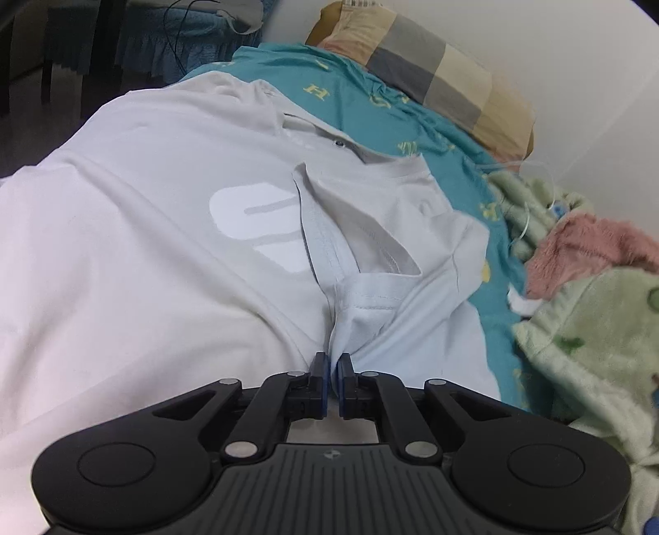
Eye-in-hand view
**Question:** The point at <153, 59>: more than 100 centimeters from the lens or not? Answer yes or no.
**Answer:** No

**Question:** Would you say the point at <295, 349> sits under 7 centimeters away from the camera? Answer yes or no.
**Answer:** No

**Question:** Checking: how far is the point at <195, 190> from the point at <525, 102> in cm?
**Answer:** 118.1 centimeters

